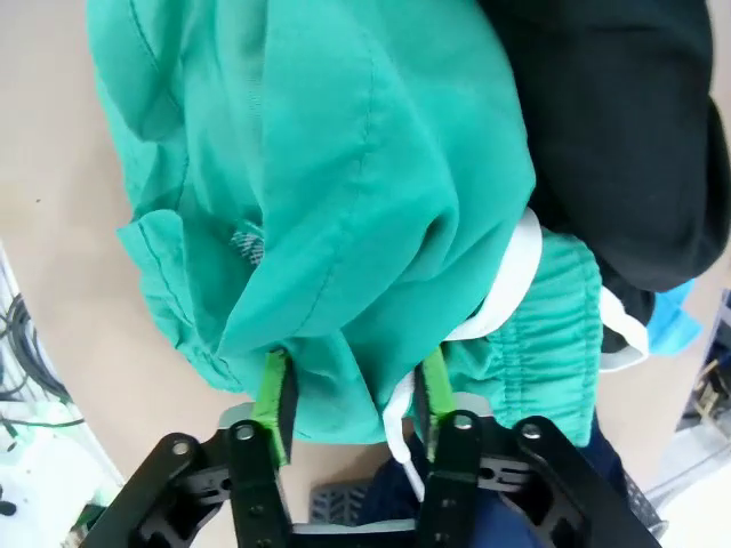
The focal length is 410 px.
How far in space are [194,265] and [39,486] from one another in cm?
55.5

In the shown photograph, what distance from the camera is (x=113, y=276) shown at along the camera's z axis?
0.788 ft

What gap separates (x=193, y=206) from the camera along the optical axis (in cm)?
14.3

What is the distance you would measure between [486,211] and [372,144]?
3.5 centimetres

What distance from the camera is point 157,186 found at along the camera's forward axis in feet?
0.484

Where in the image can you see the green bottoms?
(343,172)

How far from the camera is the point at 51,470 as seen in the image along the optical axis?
1.393 feet

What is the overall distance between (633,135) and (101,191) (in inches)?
10.77

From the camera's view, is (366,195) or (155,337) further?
(155,337)

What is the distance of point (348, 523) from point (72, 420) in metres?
0.422

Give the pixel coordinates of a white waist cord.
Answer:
(514, 274)

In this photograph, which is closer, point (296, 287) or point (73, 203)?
point (296, 287)

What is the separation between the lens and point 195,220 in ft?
0.466

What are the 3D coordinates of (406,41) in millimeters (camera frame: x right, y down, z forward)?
(9, -58, 89)

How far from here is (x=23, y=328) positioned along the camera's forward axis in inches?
15.66

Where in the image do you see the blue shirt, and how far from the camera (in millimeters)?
(679, 320), 235 millimeters

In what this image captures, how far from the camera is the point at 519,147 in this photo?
101mm

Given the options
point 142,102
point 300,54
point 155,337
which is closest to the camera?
point 300,54

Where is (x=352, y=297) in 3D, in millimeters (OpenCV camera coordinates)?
(-4, 4, 104)

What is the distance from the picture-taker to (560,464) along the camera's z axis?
0.273ft
